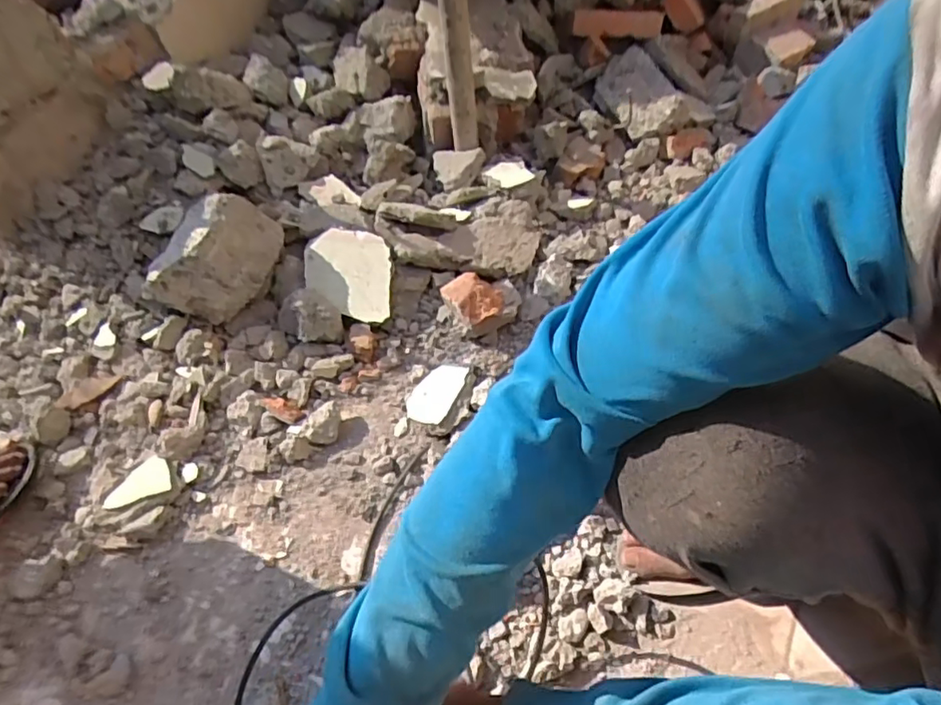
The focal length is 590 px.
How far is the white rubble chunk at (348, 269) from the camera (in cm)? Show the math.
Edge pixels: (357, 230), (357, 320)
True size ≈ 13.4 cm
Apparent size = 320 − 230 = 90 px
Depth = focal length × true size ÷ apparent size = 590 × 13.4 ÷ 90 = 87.8 cm
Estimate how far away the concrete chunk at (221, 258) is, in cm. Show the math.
Edge pixels: (254, 205), (180, 312)
True size ≈ 19.0 cm
Apparent size = √((254 − 180)² + (312 − 205)²) = 130 px
Depth = focal length × true size ÷ apparent size = 590 × 19.0 ÷ 130 = 86.2 cm
